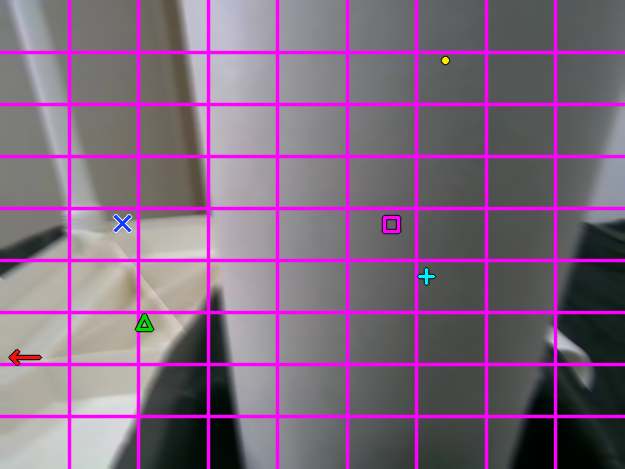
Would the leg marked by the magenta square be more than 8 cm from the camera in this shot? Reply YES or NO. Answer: NO
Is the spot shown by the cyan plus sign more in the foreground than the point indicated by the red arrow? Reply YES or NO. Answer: YES
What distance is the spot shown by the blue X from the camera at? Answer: 54.6 cm
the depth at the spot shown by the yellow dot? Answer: 4.1 cm
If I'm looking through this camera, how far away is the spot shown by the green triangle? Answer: 32.8 cm
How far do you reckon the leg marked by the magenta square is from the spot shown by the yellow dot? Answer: 1.9 cm
